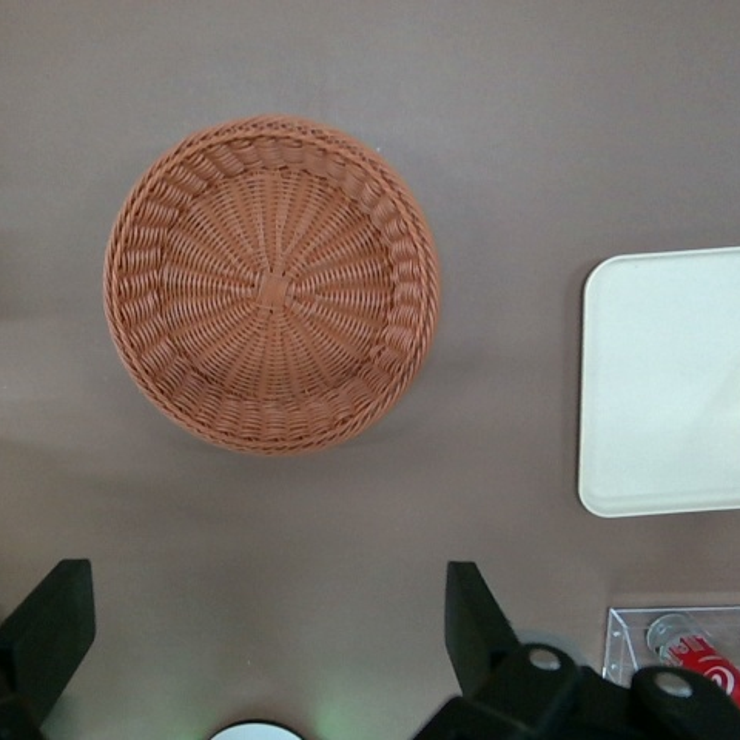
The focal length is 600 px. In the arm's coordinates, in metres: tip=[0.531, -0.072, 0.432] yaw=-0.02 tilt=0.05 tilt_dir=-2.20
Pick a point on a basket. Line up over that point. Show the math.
Basket: at (272, 262)
Spot straight below the gripper: (316, 342)
Error right in the image ≈ -0.040 m
Error up in the image ≈ 0.075 m
Image right, in the arm's axes = (cos(yaw), sin(yaw)) = (cos(-0.02), sin(-0.02)) = (1.000, -0.020)
Image up, in the arm's axes = (-sin(yaw), cos(yaw)) = (0.020, 1.000)
Move = error right × image right + error up × image up = -0.040 × (1.000, -0.020) + 0.075 × (0.020, 1.000) = (-0.038, 0.076) m
Goal = tip + move = (0.531, -0.072) + (-0.038, 0.076) = (0.493, 0.004) m
Length of the move = √((-0.038)² + 0.076²) = 0.085 m
Lined up already (within 0.02 m)? 0.085 ≥ 0.02, so no
